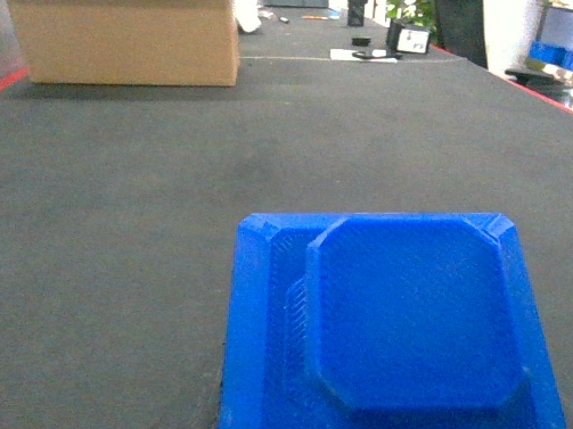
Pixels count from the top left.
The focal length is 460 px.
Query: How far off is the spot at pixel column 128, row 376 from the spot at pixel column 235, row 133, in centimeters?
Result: 55.8 centimeters
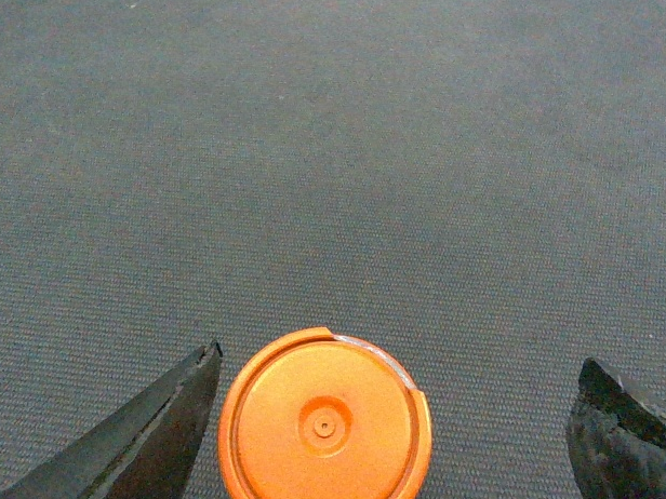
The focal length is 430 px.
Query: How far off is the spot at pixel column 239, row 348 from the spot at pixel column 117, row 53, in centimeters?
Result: 27.0 centimeters
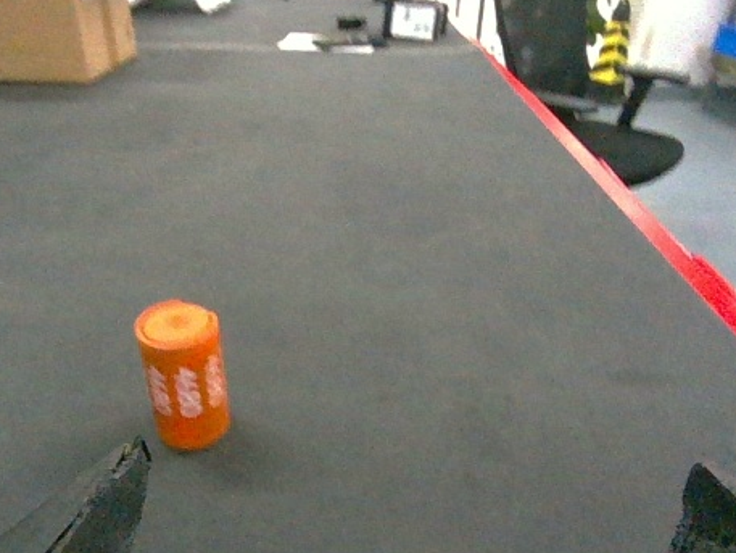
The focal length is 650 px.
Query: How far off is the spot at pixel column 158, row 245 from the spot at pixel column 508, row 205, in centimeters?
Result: 39.0 centimeters
